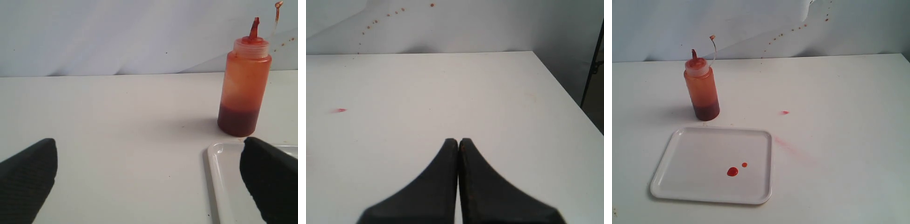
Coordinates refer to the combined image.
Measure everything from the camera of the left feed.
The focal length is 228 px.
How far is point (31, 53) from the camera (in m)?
0.684
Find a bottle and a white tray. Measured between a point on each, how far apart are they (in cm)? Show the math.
Bottle: at (242, 86), depth ≈ 39.6 cm
White tray: at (219, 163), depth ≈ 38.5 cm
Offset in the image plane ≈ 13.7 cm
Depth offset = 39.6 - 38.5 = 1.1 cm
Total distance = √(offset in the image plane² + depth offset²) = √(13.7² + 1.1²) = 13.7 cm
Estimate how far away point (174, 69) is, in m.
0.727
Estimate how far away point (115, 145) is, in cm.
43.6
